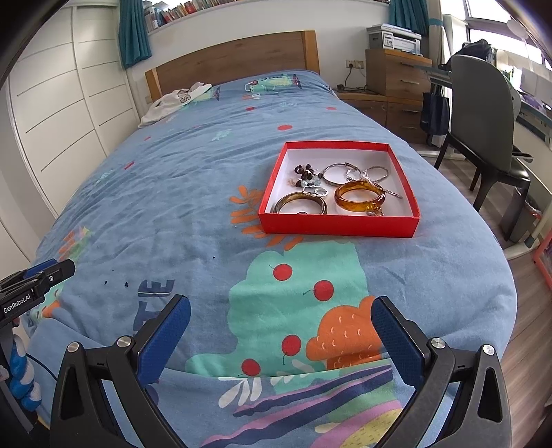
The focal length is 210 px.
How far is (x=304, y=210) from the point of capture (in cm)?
30.7

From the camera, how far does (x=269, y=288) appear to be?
22.1 centimetres

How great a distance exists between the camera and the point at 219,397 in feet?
0.500

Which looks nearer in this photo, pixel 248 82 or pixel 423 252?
pixel 423 252

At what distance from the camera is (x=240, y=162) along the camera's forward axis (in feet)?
1.410

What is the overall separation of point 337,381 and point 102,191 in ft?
2.453

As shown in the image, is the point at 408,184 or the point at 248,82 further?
the point at 248,82

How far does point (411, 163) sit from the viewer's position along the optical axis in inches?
14.22

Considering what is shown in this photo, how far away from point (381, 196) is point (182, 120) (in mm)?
1087

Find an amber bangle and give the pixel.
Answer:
[358, 196]

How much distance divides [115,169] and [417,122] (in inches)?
83.74

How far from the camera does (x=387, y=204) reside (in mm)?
286

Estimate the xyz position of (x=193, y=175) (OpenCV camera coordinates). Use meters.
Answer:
(-0.187, -0.127, 0.418)

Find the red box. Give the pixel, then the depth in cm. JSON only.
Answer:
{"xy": [339, 225], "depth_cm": 24.8}

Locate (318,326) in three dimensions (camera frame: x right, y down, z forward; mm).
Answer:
(36, 87, 187)

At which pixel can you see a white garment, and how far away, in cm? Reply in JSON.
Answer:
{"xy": [172, 101], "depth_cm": 120.5}

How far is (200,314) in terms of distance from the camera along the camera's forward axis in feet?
0.701

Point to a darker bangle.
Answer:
(303,204)

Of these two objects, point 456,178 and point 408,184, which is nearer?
point 408,184

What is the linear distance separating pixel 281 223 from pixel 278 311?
110 mm

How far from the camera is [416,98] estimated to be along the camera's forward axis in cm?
123.2
